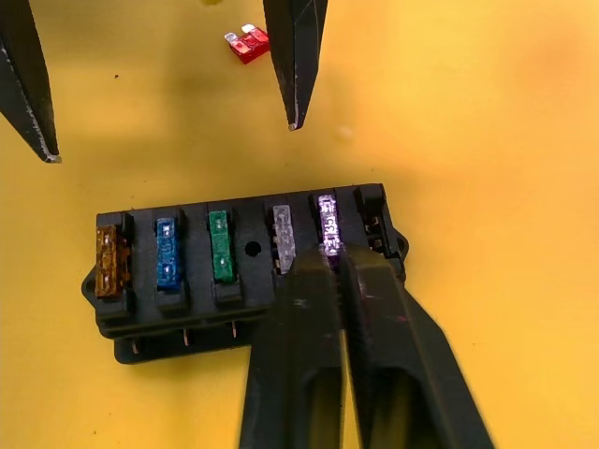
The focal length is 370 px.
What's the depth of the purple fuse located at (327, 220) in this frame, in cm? Roughly 11.3 cm.
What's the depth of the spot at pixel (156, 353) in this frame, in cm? Roughly 11.2 cm.
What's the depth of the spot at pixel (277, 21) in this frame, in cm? Roughly 10.9 cm.
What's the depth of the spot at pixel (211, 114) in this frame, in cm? Roughly 15.2 cm.
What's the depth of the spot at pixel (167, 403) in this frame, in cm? Roughly 11.4 cm.
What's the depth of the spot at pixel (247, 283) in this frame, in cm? Roughly 10.7 cm.
